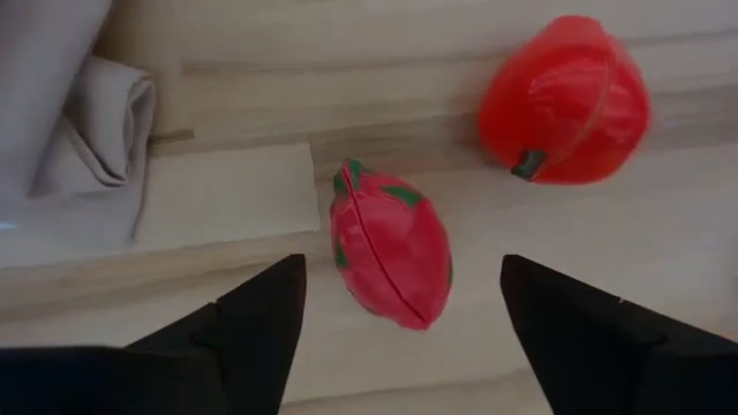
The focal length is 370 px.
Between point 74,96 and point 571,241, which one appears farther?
point 571,241

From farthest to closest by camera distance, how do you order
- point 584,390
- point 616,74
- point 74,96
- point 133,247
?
point 133,247
point 74,96
point 616,74
point 584,390

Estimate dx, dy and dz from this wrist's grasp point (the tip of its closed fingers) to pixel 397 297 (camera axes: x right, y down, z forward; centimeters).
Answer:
(-0.1, 1.3, 2.9)

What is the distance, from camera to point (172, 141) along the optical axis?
164 millimetres

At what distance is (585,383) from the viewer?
0.235 feet

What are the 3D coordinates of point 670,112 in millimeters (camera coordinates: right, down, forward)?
(137, -45, 169)

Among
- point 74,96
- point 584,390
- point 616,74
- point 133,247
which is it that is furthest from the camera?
point 133,247

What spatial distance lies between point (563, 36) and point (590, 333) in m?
0.102

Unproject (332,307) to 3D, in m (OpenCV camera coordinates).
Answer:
(-0.020, 0.048, 0.186)

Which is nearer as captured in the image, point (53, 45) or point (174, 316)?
point (53, 45)

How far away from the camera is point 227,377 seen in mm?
61

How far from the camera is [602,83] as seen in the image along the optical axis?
115 mm

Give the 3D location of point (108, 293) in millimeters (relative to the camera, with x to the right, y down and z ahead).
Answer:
(-128, 40, 181)

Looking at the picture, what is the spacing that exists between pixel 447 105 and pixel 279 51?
76 millimetres

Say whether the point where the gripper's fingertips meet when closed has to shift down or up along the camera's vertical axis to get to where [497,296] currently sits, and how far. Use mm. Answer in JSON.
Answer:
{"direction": "down", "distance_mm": 24}

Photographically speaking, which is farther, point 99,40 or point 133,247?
point 133,247

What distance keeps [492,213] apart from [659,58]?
0.325 feet

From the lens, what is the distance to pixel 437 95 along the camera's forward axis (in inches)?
6.46

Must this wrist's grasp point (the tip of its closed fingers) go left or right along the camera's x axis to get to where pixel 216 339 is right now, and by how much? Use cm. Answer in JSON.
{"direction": "left", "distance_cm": 3.6}

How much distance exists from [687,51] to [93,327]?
0.308 metres

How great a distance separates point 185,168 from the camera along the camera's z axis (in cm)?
16.7

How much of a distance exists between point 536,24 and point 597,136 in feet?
0.220

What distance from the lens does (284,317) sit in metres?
0.086

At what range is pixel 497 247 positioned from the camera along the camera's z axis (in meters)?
0.182

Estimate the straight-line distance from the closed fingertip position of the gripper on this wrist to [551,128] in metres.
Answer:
0.071

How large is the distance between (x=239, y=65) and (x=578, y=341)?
0.512 ft

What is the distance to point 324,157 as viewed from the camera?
169 millimetres
